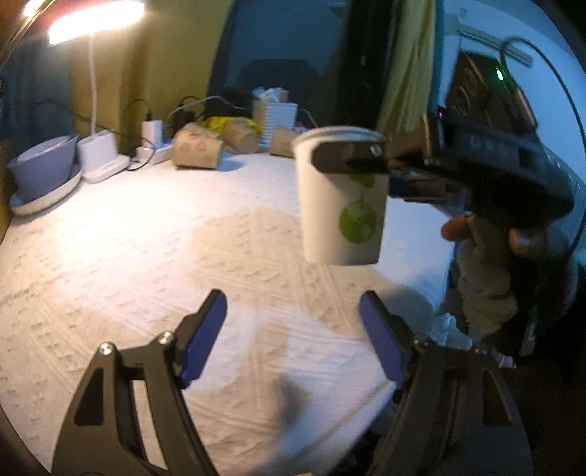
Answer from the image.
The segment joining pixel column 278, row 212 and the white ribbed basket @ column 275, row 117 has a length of 0.37m.
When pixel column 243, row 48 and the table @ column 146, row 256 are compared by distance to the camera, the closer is the table @ column 146, row 256.
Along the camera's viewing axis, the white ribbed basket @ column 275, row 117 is 0.53m out.
